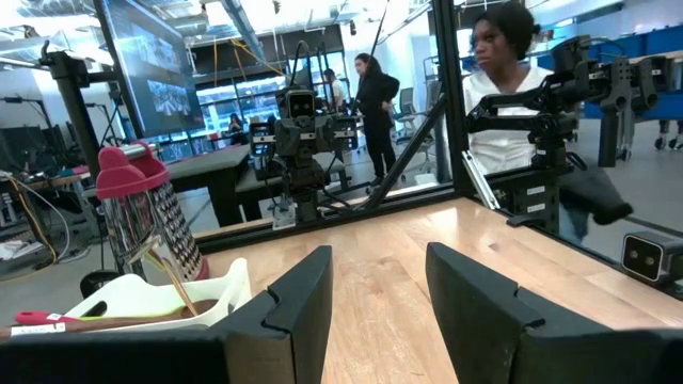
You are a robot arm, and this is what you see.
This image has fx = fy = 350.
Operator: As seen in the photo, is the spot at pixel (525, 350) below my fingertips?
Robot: yes
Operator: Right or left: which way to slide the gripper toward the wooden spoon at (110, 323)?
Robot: left
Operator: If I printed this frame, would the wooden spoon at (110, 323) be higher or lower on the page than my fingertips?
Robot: lower
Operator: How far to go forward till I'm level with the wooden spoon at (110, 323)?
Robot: around 0.189 m
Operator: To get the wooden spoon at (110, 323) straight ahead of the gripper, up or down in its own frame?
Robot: down
